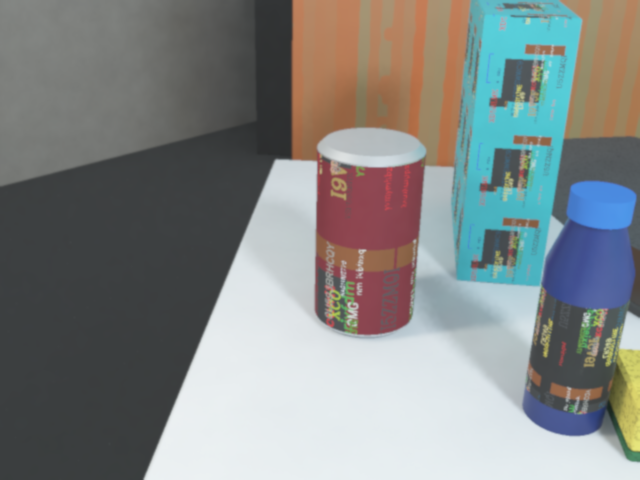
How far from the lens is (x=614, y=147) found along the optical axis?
2.842 ft

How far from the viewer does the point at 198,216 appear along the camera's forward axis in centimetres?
251.6

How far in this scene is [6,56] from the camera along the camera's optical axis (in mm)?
2612

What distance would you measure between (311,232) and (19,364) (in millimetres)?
1308

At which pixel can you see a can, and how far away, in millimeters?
(367, 230), 448 millimeters

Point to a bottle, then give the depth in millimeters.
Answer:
(581,312), 370 millimeters

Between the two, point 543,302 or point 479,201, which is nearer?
point 543,302

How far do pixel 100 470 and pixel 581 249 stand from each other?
1247 millimetres

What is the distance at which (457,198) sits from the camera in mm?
613

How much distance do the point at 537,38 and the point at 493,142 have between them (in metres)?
0.073

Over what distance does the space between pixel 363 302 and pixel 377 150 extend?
95 millimetres

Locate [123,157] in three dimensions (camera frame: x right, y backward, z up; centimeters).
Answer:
(-79.4, -305.6, 33.3)

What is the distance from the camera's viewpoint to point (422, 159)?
0.448 metres

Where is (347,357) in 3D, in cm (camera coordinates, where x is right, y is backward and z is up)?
(1.7, -46.4, -7.2)

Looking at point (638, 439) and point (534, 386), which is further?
point (534, 386)

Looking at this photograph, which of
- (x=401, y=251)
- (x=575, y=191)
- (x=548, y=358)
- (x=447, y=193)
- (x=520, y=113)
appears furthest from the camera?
(x=447, y=193)

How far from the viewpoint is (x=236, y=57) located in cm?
337.7

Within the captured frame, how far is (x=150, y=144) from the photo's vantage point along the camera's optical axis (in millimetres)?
3171

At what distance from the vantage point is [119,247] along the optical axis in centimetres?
228.7
